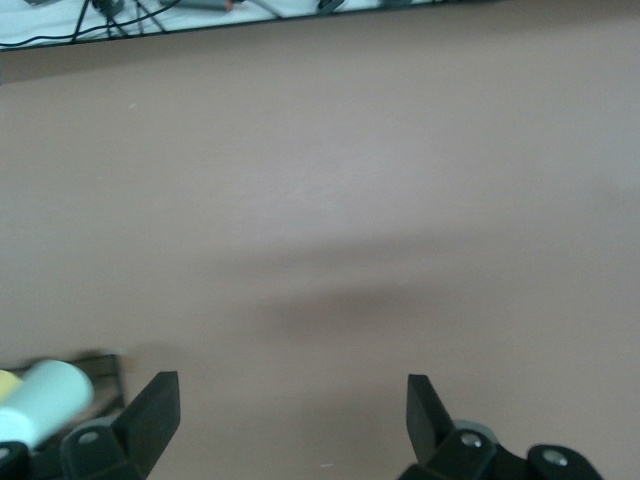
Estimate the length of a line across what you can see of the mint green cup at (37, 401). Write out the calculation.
True span: about 6.7 cm
Edge pixels: (23, 383), (59, 428)
Span in pixels = sqrt((59 - 23)^2 + (428 - 383)^2) = 58 px
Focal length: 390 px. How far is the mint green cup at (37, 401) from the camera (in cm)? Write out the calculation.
Depth = focal length * true span / span in pixels = 390 * 6.7 / 58 = 45.1 cm
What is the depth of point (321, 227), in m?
0.550
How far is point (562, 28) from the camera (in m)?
0.524
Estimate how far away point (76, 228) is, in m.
0.553
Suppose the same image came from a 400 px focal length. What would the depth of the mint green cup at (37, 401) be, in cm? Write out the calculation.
Depth = focal length * true span / span in pixels = 400 * 6.7 / 58 = 46.2 cm
